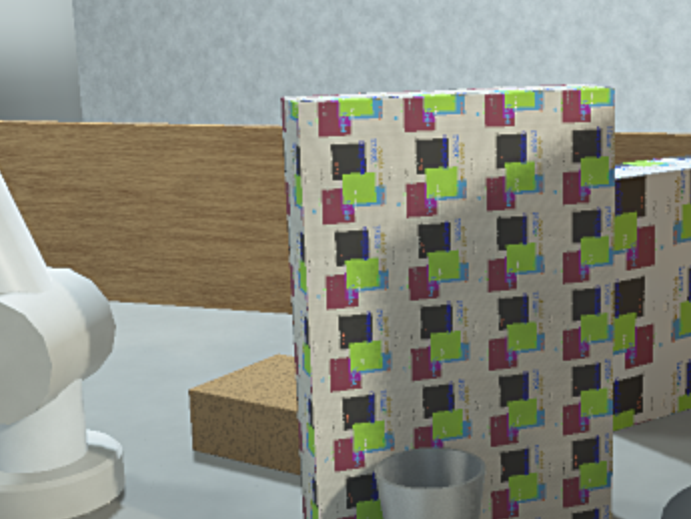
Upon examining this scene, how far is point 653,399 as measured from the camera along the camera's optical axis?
1046mm

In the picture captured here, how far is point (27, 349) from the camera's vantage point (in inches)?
34.57

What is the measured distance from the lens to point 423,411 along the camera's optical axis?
79.4 cm

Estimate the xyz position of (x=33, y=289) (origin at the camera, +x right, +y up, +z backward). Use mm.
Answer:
(-229, -22, -910)

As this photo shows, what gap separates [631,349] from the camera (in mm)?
1022

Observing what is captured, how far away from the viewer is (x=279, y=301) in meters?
1.643

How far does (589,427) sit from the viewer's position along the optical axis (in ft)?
2.725

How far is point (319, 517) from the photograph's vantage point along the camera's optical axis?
0.790 meters

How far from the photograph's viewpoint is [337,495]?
790 millimetres

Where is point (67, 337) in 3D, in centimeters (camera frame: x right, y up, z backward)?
(-20.3, -5.8, -90.2)

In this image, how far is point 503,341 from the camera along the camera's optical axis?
800 mm

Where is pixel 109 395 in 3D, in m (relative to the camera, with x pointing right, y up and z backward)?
(-0.231, -0.135, -1.204)
